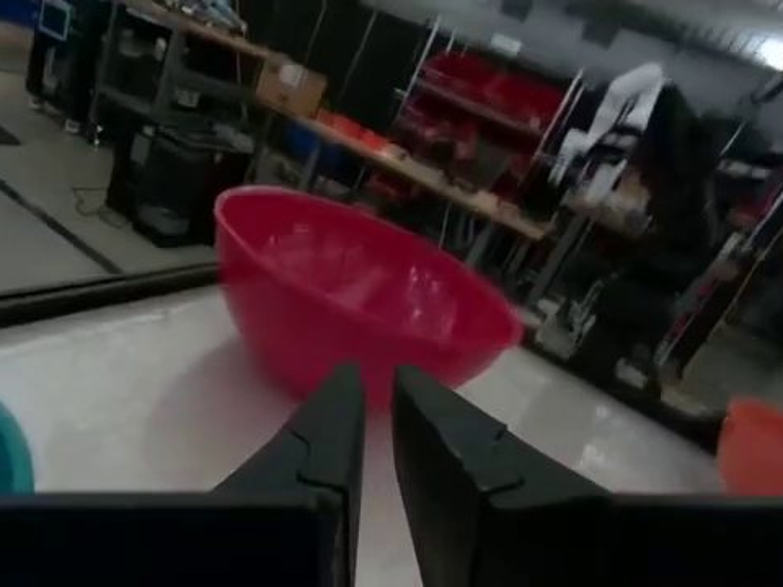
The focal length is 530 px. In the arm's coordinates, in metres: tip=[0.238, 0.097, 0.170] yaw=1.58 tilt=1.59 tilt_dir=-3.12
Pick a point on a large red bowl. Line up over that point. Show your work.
Large red bowl: pixel (426, 315)
Where the gripper would land: below the picture
Offset right in the picture ≈ 0.105 m
Offset up in the picture ≈ 0.343 m
Picture right, in the arm's axes = (cos(yaw), sin(yaw)) = (cos(1.58), sin(1.58)) = (-0.009, 1.000)
Picture up, in the arm's axes = (-sin(yaw), cos(yaw)) = (-1.000, -0.009)
Move = offset right × picture right + offset up × picture up = 0.105 × (-0.009, 1.000) + 0.343 × (-1.000, -0.009) = (-0.344, 0.102) m
Goal = tip + move = (0.238, 0.097) + (-0.344, 0.102) = (-0.106, 0.199) m
Distance to move = √((-0.344)² + 0.102²) = 0.359 m
Lined up already (within 0.02 m)? 0.359 ≥ 0.02, so no
